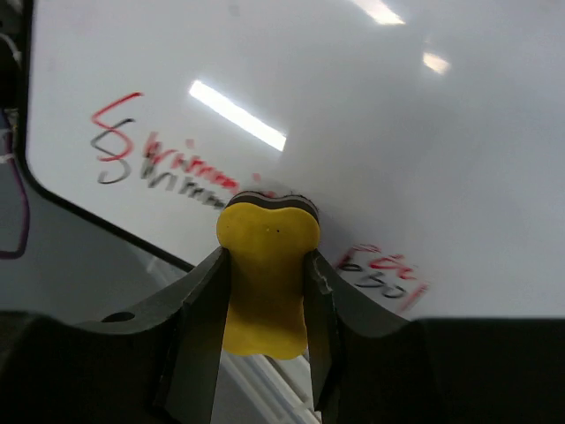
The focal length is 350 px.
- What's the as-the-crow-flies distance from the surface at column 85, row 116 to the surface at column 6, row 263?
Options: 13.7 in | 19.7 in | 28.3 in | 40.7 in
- 13.7 in
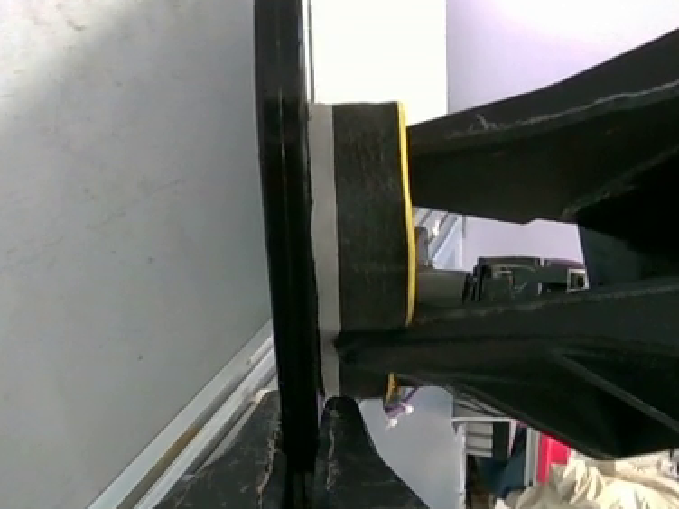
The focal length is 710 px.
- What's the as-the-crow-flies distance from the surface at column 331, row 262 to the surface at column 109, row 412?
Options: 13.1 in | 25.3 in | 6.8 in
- 6.8 in
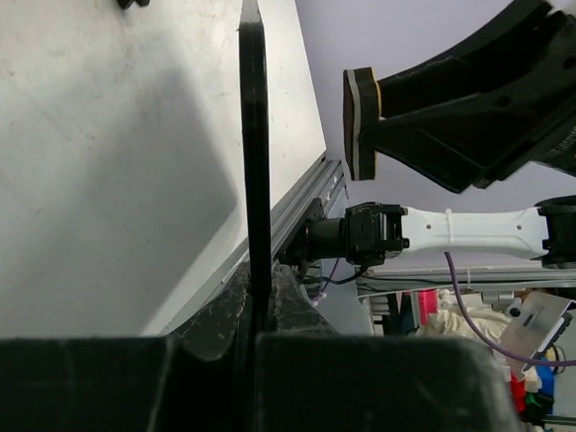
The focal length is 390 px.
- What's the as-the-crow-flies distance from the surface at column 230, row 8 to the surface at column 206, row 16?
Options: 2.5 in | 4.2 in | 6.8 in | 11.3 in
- 2.5 in
